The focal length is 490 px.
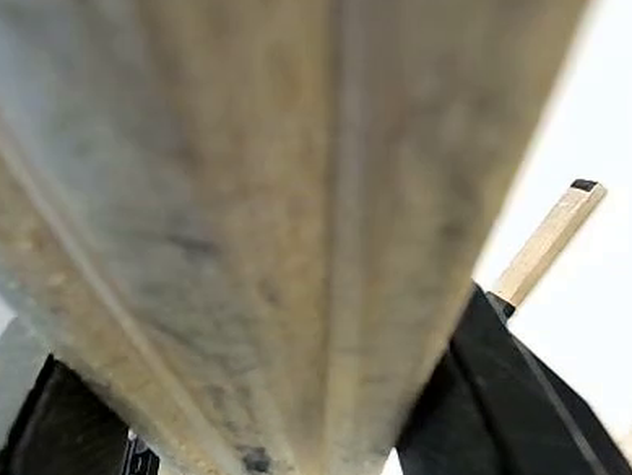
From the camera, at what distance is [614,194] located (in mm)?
402

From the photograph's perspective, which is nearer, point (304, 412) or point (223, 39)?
point (223, 39)

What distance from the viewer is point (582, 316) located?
1.193 feet

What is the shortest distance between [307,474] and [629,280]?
13.43 inches

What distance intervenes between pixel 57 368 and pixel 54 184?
2.6 centimetres

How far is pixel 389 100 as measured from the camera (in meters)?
0.044

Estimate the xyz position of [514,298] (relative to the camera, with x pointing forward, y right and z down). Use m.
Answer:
(0.408, 0.153, 0.047)

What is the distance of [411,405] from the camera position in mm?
71

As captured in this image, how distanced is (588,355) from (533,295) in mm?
75

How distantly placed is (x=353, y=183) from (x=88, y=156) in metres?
0.025

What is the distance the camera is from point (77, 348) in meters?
0.058

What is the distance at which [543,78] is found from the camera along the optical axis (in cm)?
4.5

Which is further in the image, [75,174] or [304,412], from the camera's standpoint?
[304,412]

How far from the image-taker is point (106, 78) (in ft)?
0.120

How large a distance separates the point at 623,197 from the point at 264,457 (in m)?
0.400

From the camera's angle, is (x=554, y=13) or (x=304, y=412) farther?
(x=304, y=412)

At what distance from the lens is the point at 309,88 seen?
0.042 meters

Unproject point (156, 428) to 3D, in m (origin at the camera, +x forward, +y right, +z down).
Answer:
(0.068, -0.023, 0.027)

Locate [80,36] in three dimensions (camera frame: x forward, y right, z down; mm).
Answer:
(36, -18, -16)

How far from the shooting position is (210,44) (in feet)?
0.126
